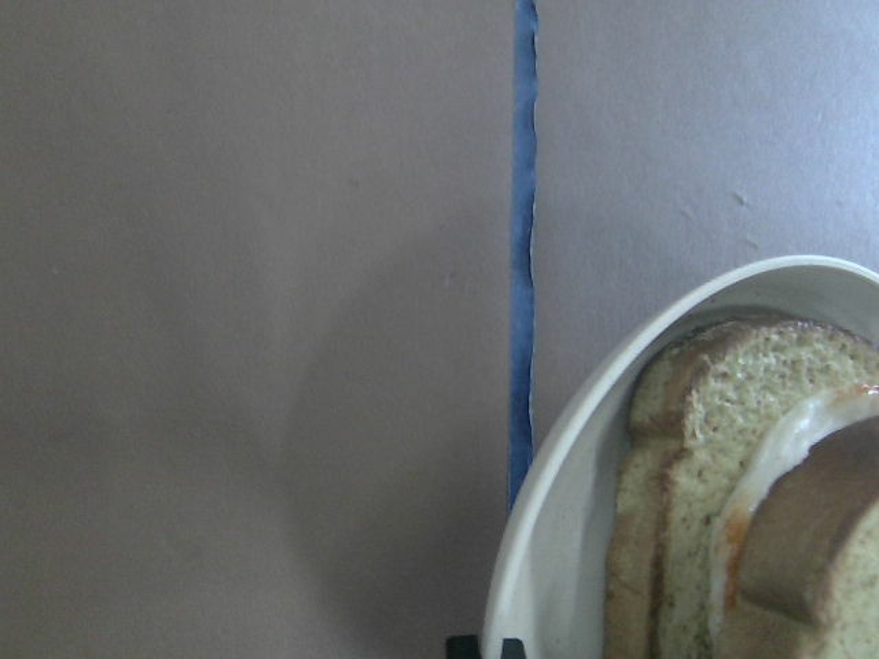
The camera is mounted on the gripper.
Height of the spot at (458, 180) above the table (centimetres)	0.0
